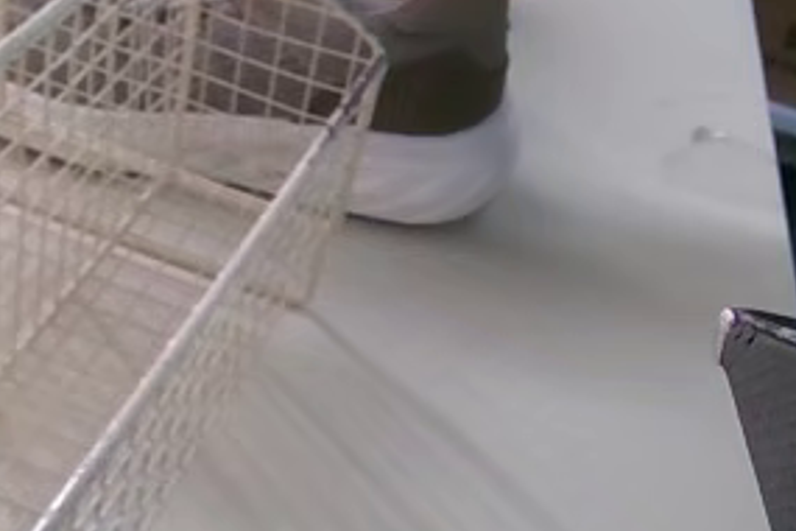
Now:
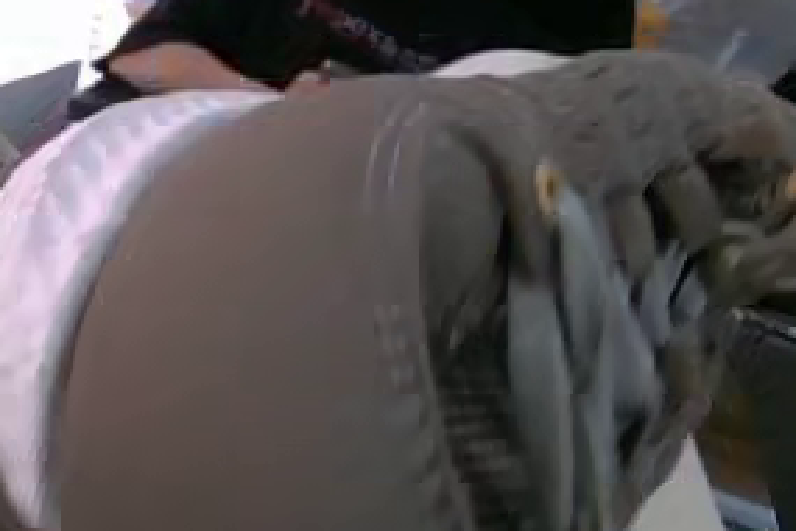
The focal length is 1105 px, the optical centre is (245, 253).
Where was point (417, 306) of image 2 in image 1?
moved
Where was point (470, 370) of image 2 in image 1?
on the gripper
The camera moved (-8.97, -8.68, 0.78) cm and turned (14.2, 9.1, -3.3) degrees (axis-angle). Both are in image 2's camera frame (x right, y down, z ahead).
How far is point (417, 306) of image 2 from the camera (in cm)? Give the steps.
Same point in image 1: it moved, so can't triangulate
Estimated depth ≈ 7.5 cm
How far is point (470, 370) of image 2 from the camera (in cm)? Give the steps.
Same point in image 1: it moves with the camera, so can't triangulate
Estimated depth ≈ 7.6 cm
